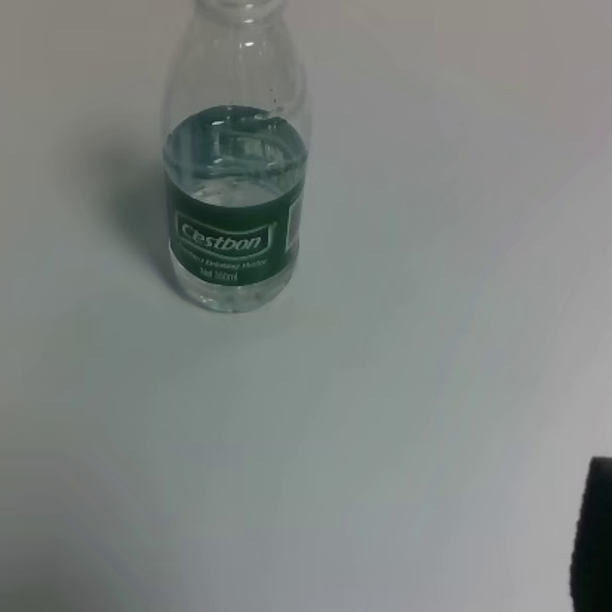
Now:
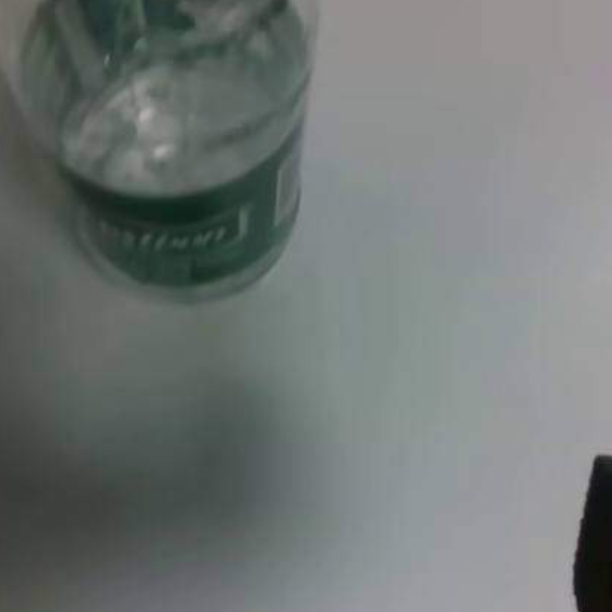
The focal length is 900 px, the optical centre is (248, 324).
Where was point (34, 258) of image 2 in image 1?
[139, 287]
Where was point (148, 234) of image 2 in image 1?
[221, 238]
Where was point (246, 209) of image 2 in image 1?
[272, 226]
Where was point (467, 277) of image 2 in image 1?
[395, 305]
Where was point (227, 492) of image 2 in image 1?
[252, 410]
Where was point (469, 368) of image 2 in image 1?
[396, 351]
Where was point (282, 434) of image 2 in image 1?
[285, 381]
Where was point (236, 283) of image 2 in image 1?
[260, 294]
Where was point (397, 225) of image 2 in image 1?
[354, 278]
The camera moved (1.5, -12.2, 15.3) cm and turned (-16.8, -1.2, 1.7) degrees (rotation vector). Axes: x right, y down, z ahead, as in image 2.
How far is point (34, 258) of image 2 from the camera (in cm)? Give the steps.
Same point in image 1: (139, 287)
Lens distortion: small
Without the rotation = (139, 287) rotated by (16.8, 1.2, -1.7) degrees = (147, 15)
Disparity in y = 15 − 258 = -243 px
Pixels from centre = 15 − 324 = -309 px
Depth = (focal length × move down − pixels from centre × move ahead) ÷ disparity = (900 × (-12.2) − (-309) × 15.3) ÷ (-243) = (-10980 − (-4727.7)) ÷ (-243) = -6252.3 ÷ (-243) = 25.7 cm
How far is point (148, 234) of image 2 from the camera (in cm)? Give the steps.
Same point in image 1: (221, 238)
Lens distortion: small
Without the rotation = (221, 238) rotated by (16.8, 1.2, -1.7) degrees = (232, -44)
Disparity in y = -44 − 234 = -278 px
Pixels from centre = -44 − 324 = -368 px
Depth = (focal length × move down − pixels from centre × move ahead) ÷ disparity = (900 × (-12.2) − (-368) × 15.3) ÷ (-278) = (-10980 − (-5630.4)) ÷ (-278) = -5349.6 ÷ (-278) = 19.2 cm
